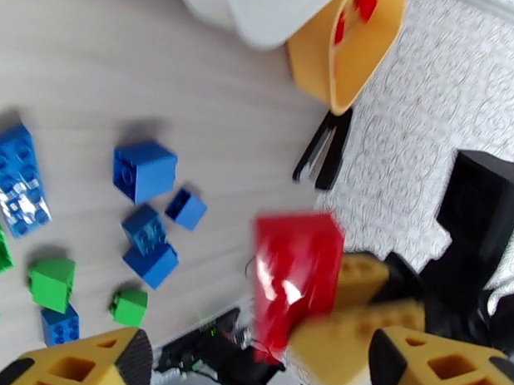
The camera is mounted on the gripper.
If you're looking at the blue lego at (59, 327) in the image and want to look at the red lego at (297, 246) next, which way do you shift your gaze, left or right?

Right.

If a robot asked for the leftmost of the blue lego at (59, 327) and the red lego at (297, 246) picked the blue lego at (59, 327), did it make a mistake?

No.

Suppose both were swapped for identical balls at the same spots. Which ball would appear larger, the blue lego at (59, 327) or the red lego at (297, 246)?

The red lego.

Does the blue lego at (59, 327) fail to be nearer the lens than the red lego at (297, 246)?

Yes.

Trimming the image upward from its lower edge, which of the red lego at (297, 246) or the blue lego at (59, 327) is the first to be trimmed off?

The blue lego.

